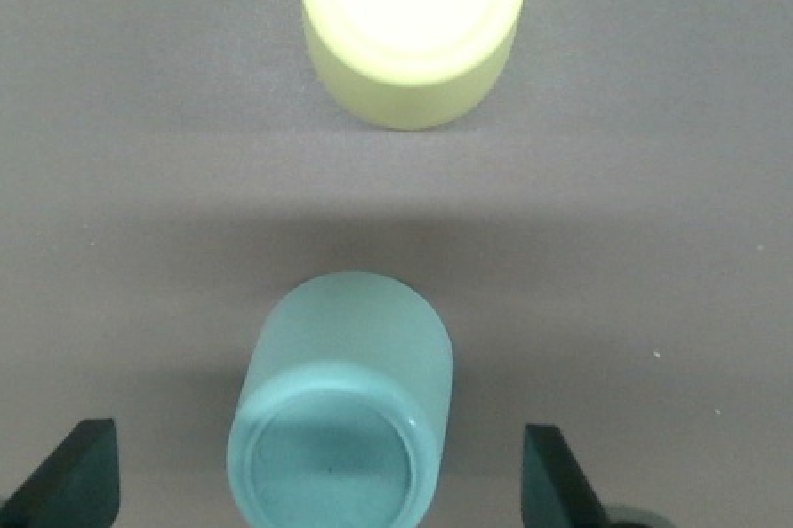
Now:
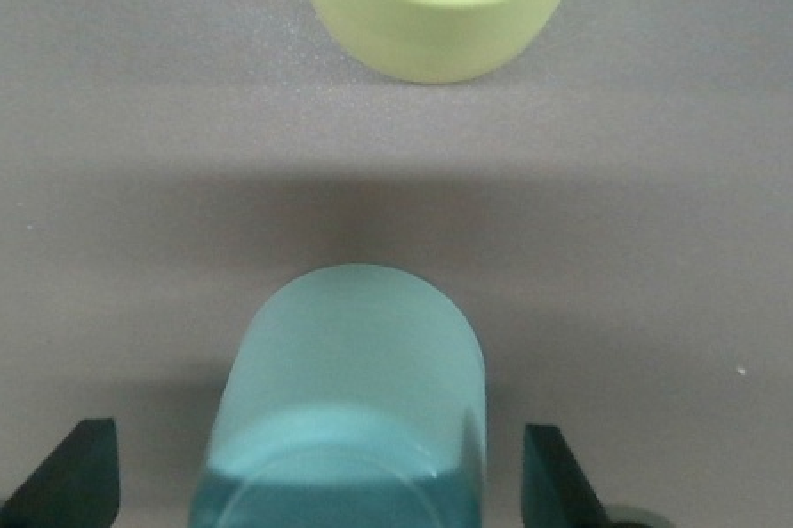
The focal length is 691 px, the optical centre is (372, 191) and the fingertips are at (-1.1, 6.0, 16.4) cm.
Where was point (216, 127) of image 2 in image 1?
[239, 164]
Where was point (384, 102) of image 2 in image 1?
[371, 144]
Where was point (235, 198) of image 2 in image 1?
[253, 220]
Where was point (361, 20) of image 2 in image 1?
[351, 90]
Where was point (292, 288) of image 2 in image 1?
[300, 291]
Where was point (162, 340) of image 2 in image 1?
[195, 333]
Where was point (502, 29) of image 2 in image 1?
[455, 95]
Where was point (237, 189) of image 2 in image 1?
[254, 213]
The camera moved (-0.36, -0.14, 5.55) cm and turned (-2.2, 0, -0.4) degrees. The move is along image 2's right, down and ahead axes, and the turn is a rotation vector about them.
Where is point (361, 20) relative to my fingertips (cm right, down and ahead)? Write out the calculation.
In image 1: (351, 90)
Lens distortion: small
Without the rotation = (351, 90) rotated by (2.2, 0, 0.4) degrees = (352, 63)
Disparity in y = 63 - 20 = 43 px
Pixels from centre = 63 - 191 = -128 px
Depth = (focal length * move down - pixels from centre * move ahead) / disparity = (691 * (-0.14) - (-128) * 5.55) / 43 = (-96.74 - (-710.4)) / 43 = 613.66 / 43 = 14.3 cm
Right of the camera = (x - centre x) * depth / focal length = (361 - 372) * 14.3 / 691 = -0.2 cm
Down from the camera = (y - centre y) * depth / focal length = (20 - 191) * 14.3 / 691 = -3.5 cm
Offset = (right, down, depth) - fingertips = (-0.2, -3.5, 14.3) - (-1.1, 6.0, 16.4) = (0.9, -9.5, -2.1) cm
Between the fingers? no
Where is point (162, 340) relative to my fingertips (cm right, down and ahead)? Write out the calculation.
In image 1: (195, 333)
Lens distortion: small
Without the rotation = (195, 333) rotated by (2.2, 0, 0.4) degrees = (195, 304)
Disparity in y = 304 - 340 = -36 px
Pixels from centre = 304 - 191 = 113 px
Depth = (focal length * move down - pixels from centre * move ahead) / disparity = (691 * (-0.14) - 113 * 5.55) / (-36) = (-96.74 - 627.15) / (-36) = -723.89 / (-36) = 20.1 cm
Right of the camera = (x - centre x) * depth / focal length = (162 - 372) * 20.1 / 691 = -6.1 cm
Down from the camera = (y - centre y) * depth / focal length = (340 - 191) * 20.1 / 691 = 4.3 cm
Offset = (right, down, depth) - fingertips = (-6.1, 4.3, 20.1) - (-1.1, 6.0, 16.4) = (-5.0, -1.7, 3.7) cm
Between the fingers? no
